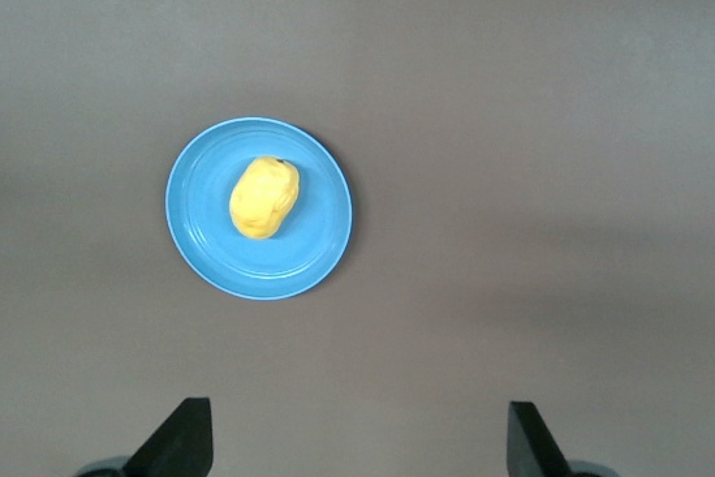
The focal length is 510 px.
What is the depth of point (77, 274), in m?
0.580
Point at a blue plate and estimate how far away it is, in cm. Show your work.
Position in the image: (278, 267)
Edges: (166, 208), (350, 208)
Size in pixels = 350 - 166 = 184 px
Actual size ~ 20.0 cm
Depth = focal length * actual size / size in pixels = 510 * 20.0 / 184 = 55.4 cm
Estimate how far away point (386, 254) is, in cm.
57.3
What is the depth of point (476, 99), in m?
0.534
